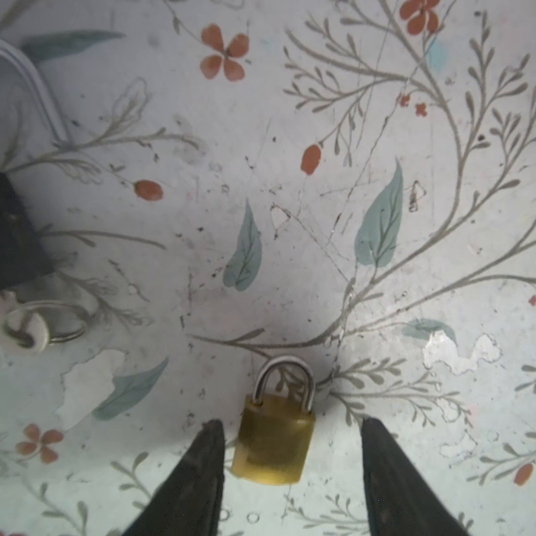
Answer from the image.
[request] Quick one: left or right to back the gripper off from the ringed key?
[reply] right
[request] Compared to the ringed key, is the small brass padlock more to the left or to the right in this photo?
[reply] right
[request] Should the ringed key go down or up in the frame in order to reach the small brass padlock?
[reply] down
